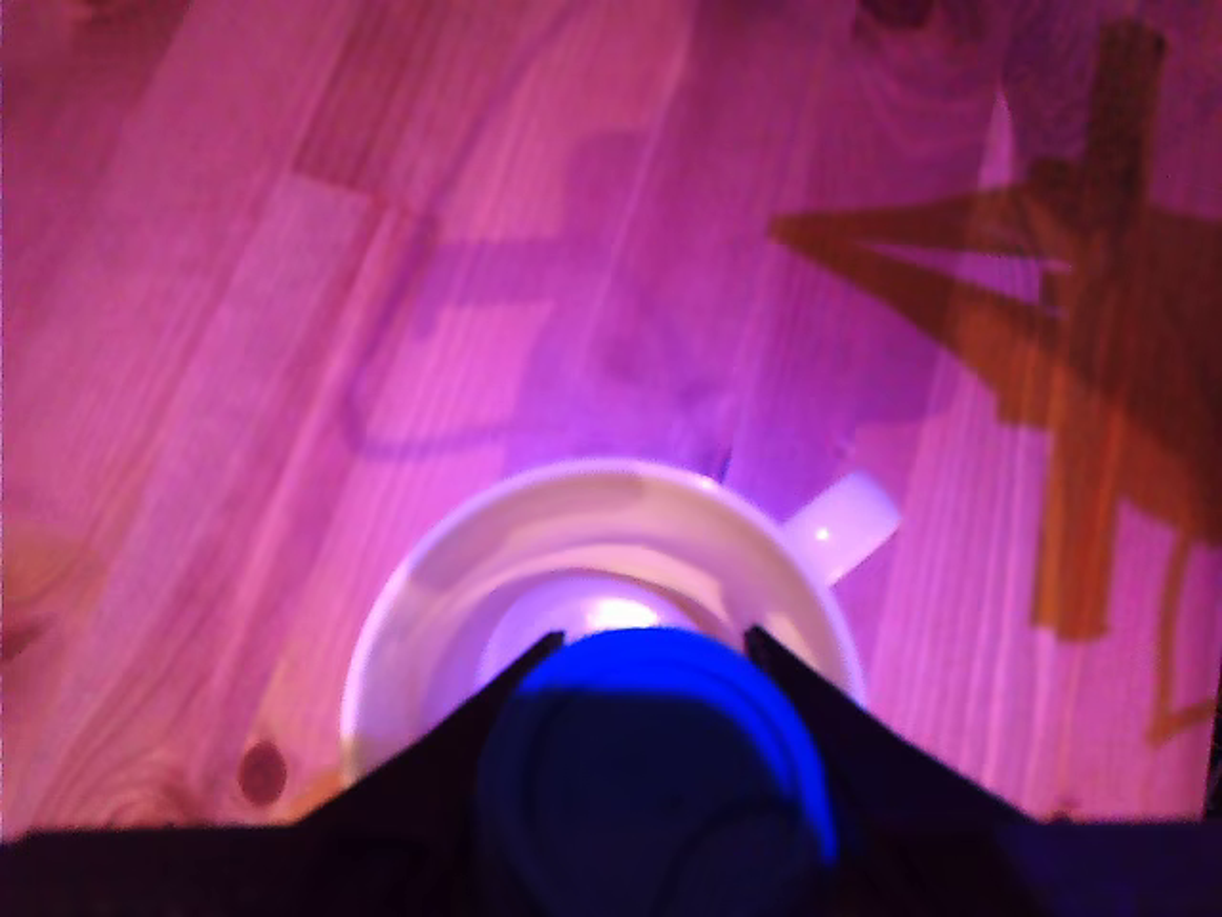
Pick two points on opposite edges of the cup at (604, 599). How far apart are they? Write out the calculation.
Actual span ≈ 8.5 cm
Endpoints: (359, 637), (859, 560)
Span in the image = sqrt((859 - 359)^2 + (637 - 560)^2) = 506 px
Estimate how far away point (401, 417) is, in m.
0.225
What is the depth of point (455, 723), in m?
0.101
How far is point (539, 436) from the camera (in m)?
0.225
